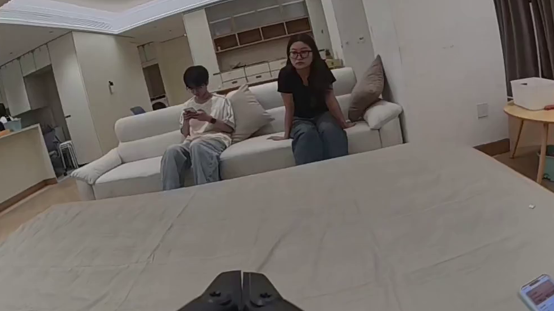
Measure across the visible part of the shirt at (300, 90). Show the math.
Real size ≈ 33.1 cm
Opposite edges: (278, 89), (325, 93)
Size in the image = √((325 − 278)² + (93 − 89)²) = 47 px
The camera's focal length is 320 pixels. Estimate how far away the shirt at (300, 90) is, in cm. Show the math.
Depth = focal length × real size ÷ size in the image = 320 × 33.1 ÷ 47 = 225.4 cm
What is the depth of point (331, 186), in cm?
99.4
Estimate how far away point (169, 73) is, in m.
6.583
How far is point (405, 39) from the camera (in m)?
1.731
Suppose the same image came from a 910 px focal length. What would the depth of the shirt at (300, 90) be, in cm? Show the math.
Depth = focal length × real size ÷ size in the image = 910 × 33.1 ÷ 47 = 640.9 cm
